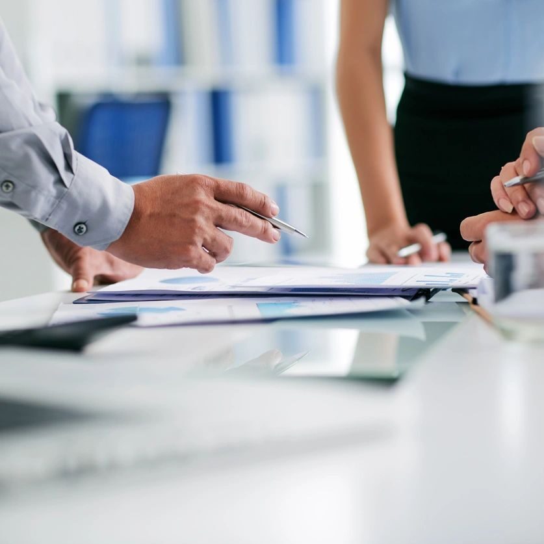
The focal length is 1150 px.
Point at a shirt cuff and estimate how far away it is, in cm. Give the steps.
Position in the image: (92, 206)
Opposite edges: (83, 245), (103, 168)
Size in pixels = sqrt((103 - 83)**2 + (245 - 168)**2) = 80 px
Actual size ~ 7.1 cm
Depth = focal length * actual size / size in pixels = 1150 * 7.1 / 80 = 102.1 cm
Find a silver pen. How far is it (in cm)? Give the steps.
Position in the image: (270, 220)
Opposite edges: (178, 173), (308, 236)
Size in pixels = sqrt((308 - 178)**2 + (236 - 173)**2) = 144 px
Actual size ~ 13.2 cm
Depth = focal length * actual size / size in pixels = 1150 * 13.2 / 144 = 105.4 cm
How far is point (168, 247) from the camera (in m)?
1.019
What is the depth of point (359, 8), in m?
1.497
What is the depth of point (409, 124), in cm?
153.0
